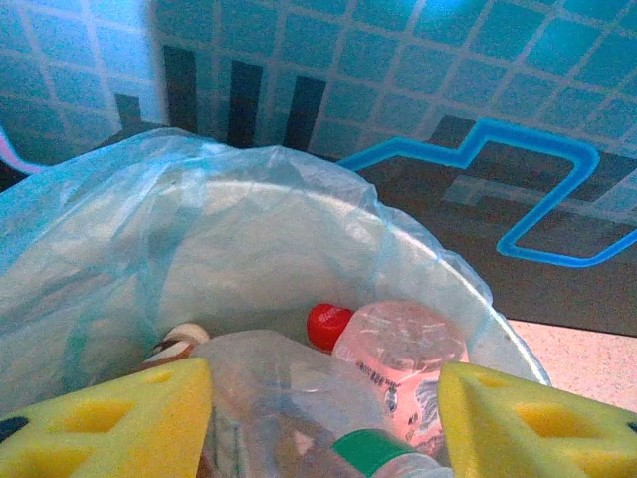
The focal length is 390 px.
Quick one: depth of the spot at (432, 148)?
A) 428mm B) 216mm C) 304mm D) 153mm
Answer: C
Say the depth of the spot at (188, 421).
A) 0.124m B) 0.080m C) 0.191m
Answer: B
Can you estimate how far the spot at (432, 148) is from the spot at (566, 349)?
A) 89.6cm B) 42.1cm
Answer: B
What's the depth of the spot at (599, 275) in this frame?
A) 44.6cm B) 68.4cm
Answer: A
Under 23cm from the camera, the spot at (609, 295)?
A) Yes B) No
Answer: B
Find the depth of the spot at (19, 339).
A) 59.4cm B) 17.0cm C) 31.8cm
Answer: B
